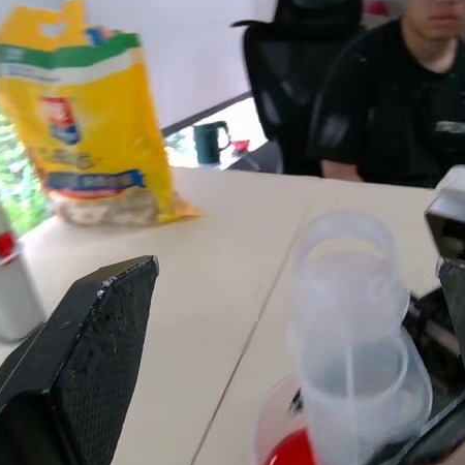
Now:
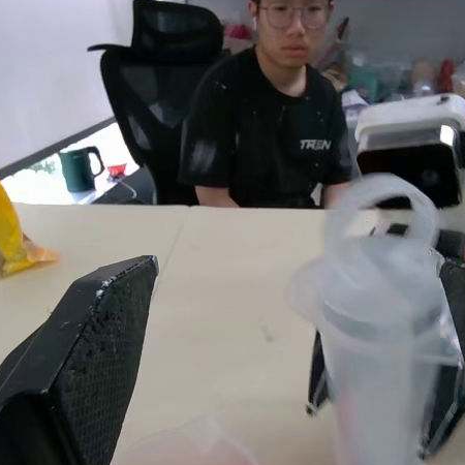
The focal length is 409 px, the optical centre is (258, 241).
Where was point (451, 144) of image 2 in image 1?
moved
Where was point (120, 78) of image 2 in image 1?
[259, 53]
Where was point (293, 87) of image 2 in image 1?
[439, 62]
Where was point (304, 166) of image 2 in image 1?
[437, 150]
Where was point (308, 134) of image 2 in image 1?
[447, 116]
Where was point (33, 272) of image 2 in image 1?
[180, 224]
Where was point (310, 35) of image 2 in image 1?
[464, 2]
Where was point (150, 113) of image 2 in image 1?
[282, 89]
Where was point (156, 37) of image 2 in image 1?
[296, 13]
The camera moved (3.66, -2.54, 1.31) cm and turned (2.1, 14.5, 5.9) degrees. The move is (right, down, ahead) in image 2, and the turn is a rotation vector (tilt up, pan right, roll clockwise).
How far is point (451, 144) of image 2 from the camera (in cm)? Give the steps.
Same point in image 1: it moved, so can't triangulate
Depth by eye ≈ 15.9 cm
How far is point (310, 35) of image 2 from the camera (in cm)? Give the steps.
Same point in image 1: (464, 2)
Lens distortion: too large to triangulate
Depth by eye ≈ 84.1 cm
